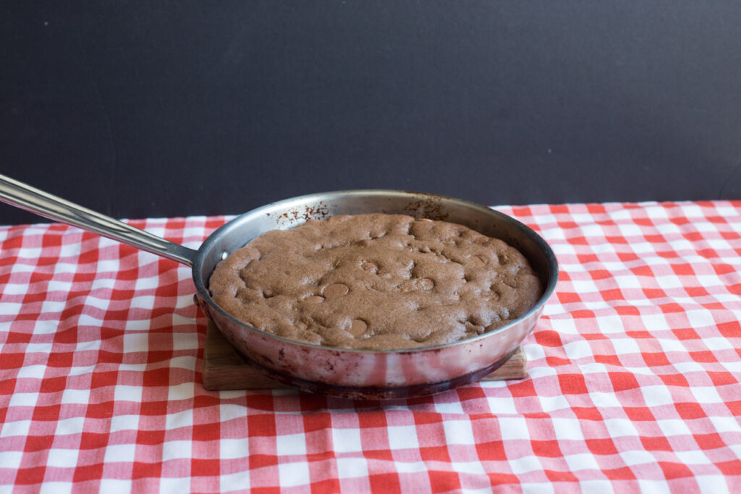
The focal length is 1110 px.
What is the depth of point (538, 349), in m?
0.811
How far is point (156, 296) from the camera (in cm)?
88.6
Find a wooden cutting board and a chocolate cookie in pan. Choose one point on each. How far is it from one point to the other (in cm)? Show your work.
Wooden cutting board: pixel (247, 377), depth ≈ 75.4 cm
Chocolate cookie in pan: pixel (375, 281), depth ≈ 78.0 cm
Difference across the image ≈ 10.9 cm
Depth difference = 78.0 - 75.4 = 2.6 cm
Total distance = √(difference across the image² + depth difference²) = √(10.9² + 2.6²) = 11.2 cm
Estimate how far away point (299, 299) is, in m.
0.763
